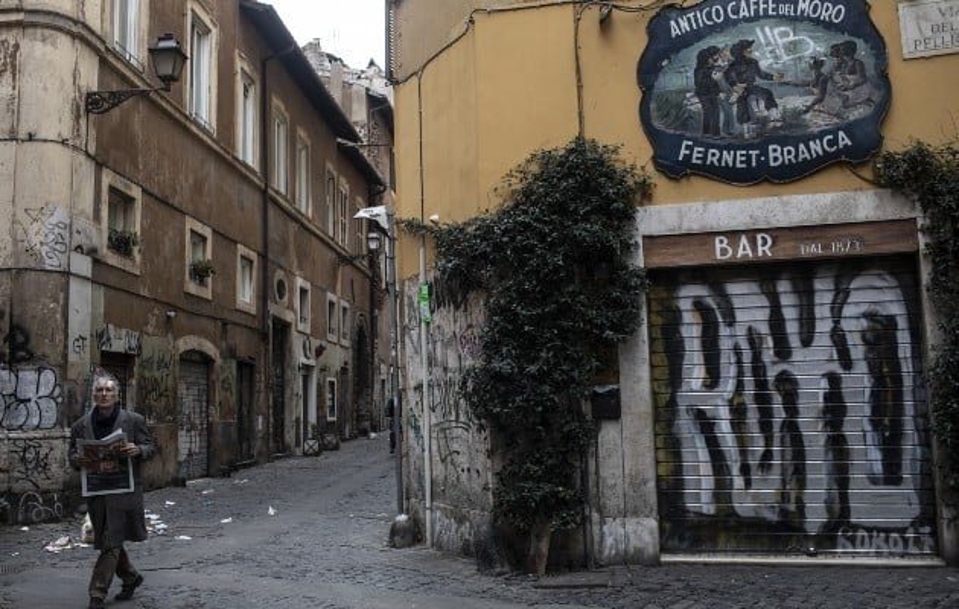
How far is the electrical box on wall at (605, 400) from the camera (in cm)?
818.0
